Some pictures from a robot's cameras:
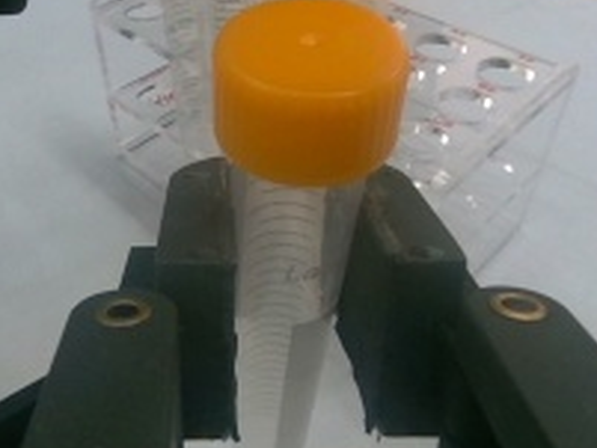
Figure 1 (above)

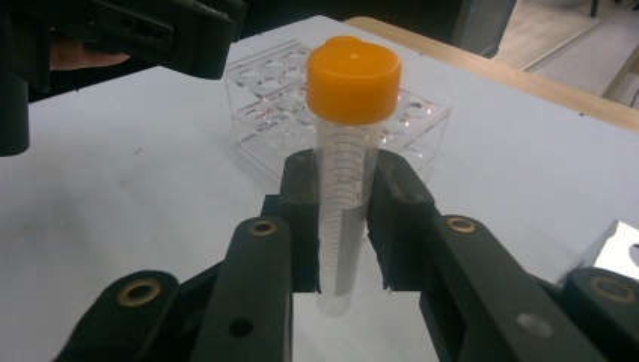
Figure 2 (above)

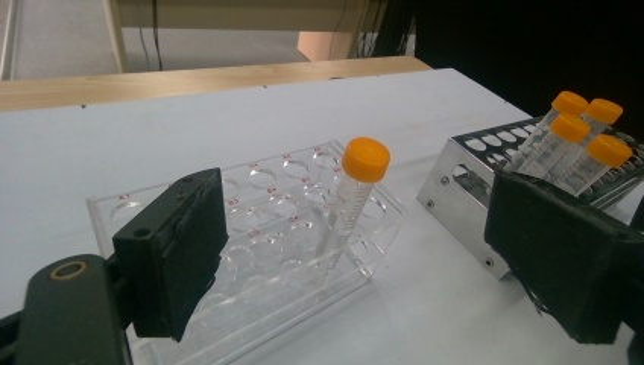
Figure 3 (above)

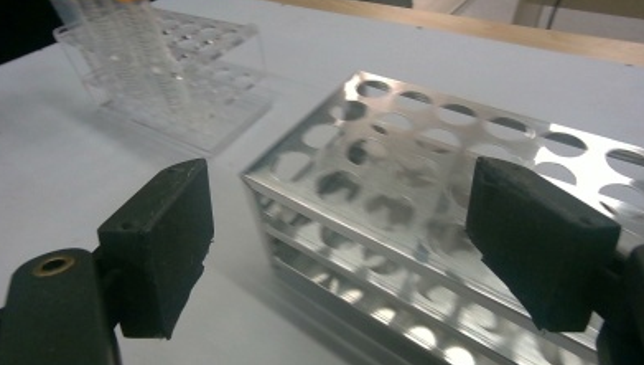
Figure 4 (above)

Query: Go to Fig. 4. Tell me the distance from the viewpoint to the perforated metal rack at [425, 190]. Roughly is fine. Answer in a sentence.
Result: The camera sees the perforated metal rack at [425, 190] at a depth of 0.14 m.
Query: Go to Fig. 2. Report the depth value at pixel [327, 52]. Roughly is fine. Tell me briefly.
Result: The distance from the camera to pixel [327, 52] is 0.07 m.
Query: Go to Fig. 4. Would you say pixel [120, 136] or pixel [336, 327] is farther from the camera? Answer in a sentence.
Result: Looking at pixel [120, 136] and pixel [336, 327], the one further back is pixel [120, 136].
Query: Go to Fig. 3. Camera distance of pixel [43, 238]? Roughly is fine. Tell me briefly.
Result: The z-distance from the camera to pixel [43, 238] is 0.22 m.
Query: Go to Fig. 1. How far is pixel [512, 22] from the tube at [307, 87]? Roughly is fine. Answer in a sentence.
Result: Measured point to point, pixel [512, 22] and the tube at [307, 87] are 0.36 m apart.
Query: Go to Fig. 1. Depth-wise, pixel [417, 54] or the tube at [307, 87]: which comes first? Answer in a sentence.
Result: Comparing pixel [417, 54] and the tube at [307, 87], the smaller distance from the camera belongs to the tube at [307, 87].
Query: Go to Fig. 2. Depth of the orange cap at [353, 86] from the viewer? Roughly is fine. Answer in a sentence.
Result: The orange cap at [353, 86] appears at a camera distance of 0.06 m.
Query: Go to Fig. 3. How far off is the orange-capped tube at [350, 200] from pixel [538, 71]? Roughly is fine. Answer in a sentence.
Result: The Euclidean distance from pixel [538, 71] to the orange-capped tube at [350, 200] measures 1.16 m.
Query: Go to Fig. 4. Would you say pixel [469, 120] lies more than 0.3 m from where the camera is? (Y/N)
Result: N
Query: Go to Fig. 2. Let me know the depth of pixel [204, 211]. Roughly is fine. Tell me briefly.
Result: Measured from the camera, pixel [204, 211] is 0.25 m away.
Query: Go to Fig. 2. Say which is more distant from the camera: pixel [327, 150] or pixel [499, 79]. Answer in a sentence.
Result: Ranking pixel [327, 150] and pixel [499, 79] by depth, the farther comes out as pixel [499, 79].
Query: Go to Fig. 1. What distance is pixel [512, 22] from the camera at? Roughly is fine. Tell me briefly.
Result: Looking through the camera, pixel [512, 22] is about 0.38 m away.
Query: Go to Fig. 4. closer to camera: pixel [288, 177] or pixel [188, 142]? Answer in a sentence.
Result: Looking at pixel [288, 177] and pixel [188, 142], the camera sits closer to pixel [288, 177].
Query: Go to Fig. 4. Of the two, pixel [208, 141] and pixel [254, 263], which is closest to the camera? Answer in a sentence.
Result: Between pixel [254, 263] and pixel [208, 141], the nearer to the camera turns out to be pixel [254, 263].
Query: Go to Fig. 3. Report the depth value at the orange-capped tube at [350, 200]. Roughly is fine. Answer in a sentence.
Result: The orange-capped tube at [350, 200] is at a depth of 0.16 m.
